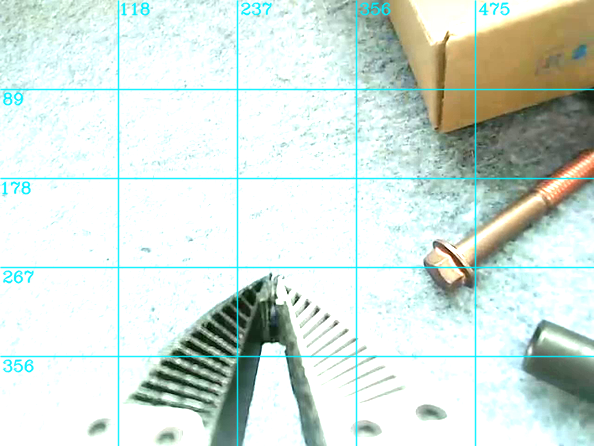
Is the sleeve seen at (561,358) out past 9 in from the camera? No
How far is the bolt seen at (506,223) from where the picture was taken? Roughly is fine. 6 in
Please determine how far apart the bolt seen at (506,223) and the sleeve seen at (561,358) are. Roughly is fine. 2 in
